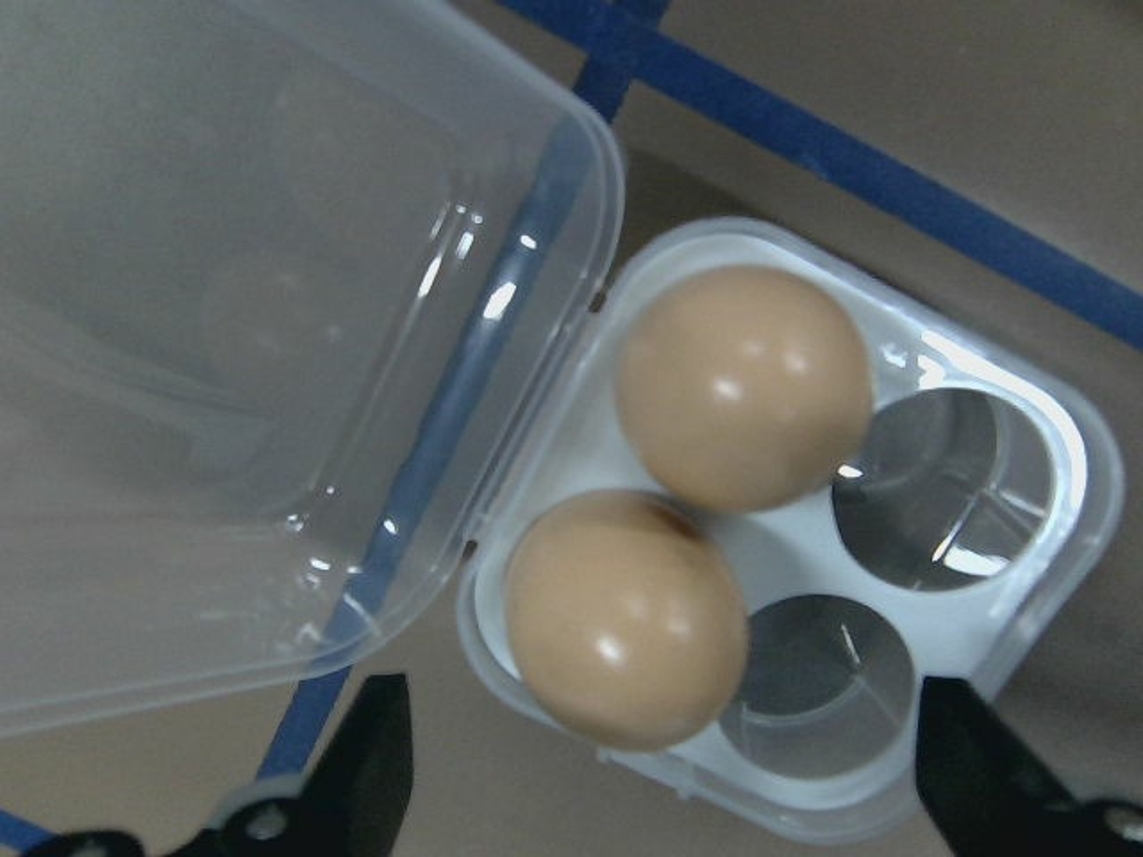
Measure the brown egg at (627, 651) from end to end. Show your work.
Real size ≈ 4.3 cm
Edges: (627, 491), (627, 748)
Size in the image = 748 − 491 = 257 px
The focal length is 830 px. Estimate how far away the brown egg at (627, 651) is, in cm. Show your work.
Depth = focal length × real size ÷ size in the image = 830 × 4.3 ÷ 257 = 13.9 cm
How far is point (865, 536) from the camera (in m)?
0.168
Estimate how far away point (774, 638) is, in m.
0.181
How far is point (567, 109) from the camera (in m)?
0.169
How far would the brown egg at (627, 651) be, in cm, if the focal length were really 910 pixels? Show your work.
Depth = focal length × real size ÷ size in the image = 910 × 4.3 ÷ 257 = 15.2 cm
